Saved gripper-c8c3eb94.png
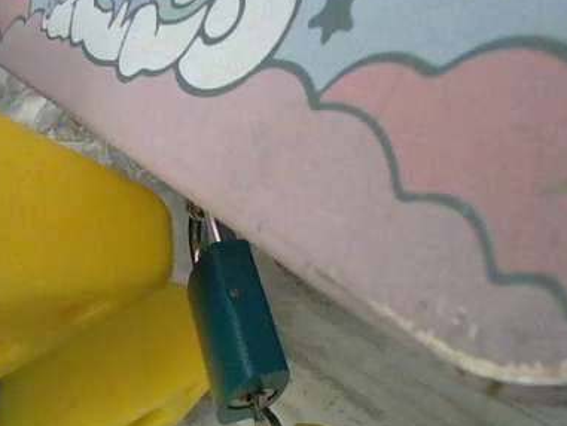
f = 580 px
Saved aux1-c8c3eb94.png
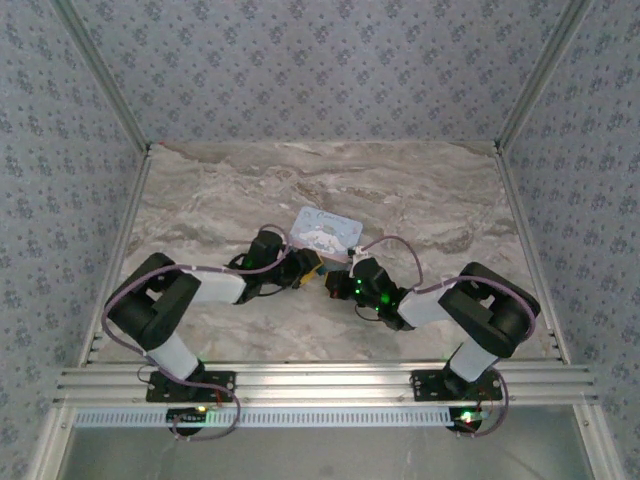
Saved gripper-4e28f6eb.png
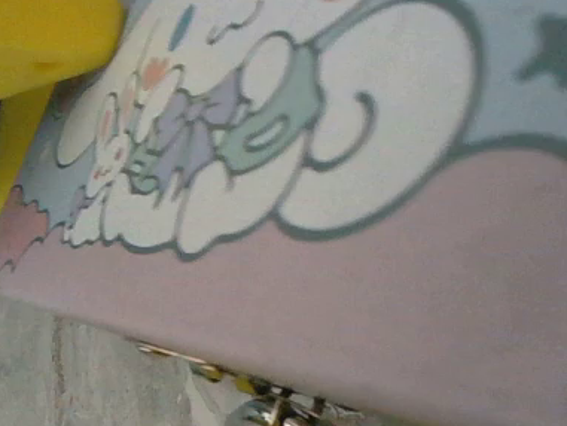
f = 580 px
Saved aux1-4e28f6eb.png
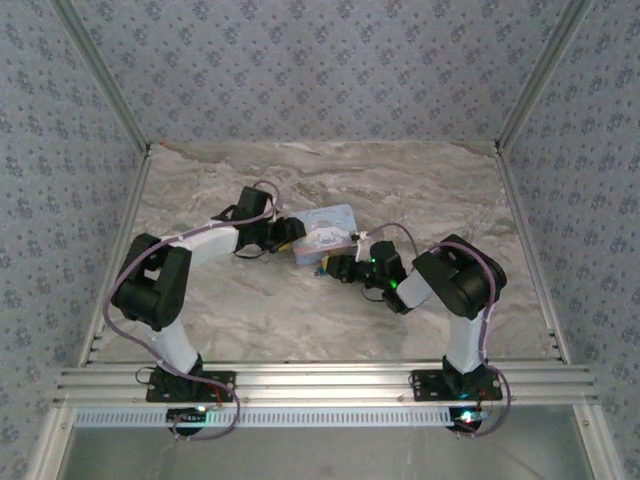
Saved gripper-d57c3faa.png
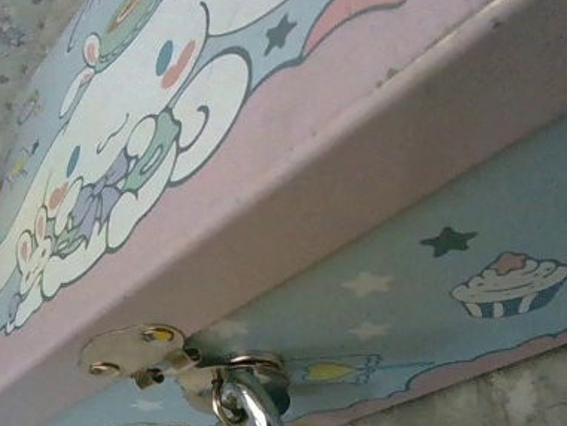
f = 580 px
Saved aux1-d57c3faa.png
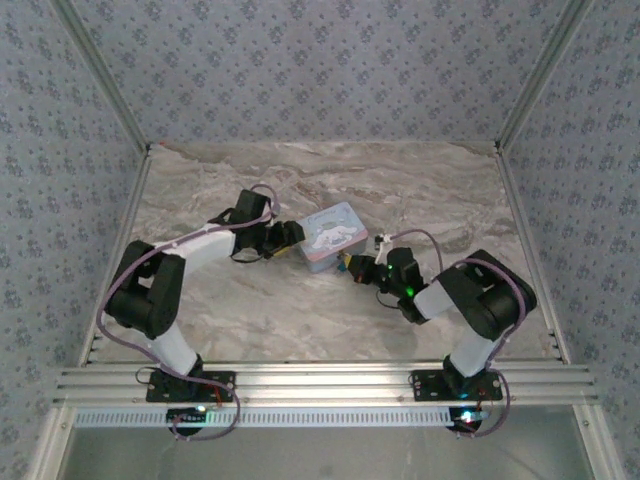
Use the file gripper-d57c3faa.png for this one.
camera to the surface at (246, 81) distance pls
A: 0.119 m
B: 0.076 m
B: 0.076 m

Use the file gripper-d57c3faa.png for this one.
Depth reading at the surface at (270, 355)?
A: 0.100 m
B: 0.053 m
A: 0.100 m

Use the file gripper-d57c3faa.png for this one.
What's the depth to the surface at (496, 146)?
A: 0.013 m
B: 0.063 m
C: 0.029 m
B: 0.063 m

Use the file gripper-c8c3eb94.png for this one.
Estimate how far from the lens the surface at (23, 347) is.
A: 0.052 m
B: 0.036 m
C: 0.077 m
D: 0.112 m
C: 0.077 m

